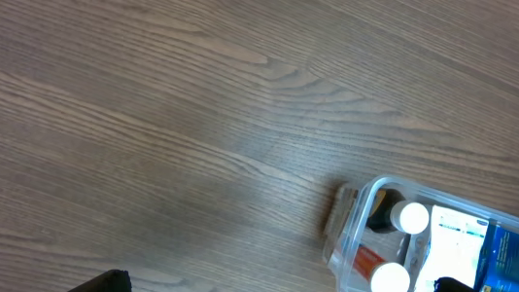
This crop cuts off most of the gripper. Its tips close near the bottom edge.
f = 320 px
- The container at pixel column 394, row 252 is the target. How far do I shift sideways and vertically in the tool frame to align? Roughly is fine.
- Right by 0.15 m, down by 0.20 m
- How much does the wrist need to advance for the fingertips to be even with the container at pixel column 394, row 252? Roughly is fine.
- 0.26 m
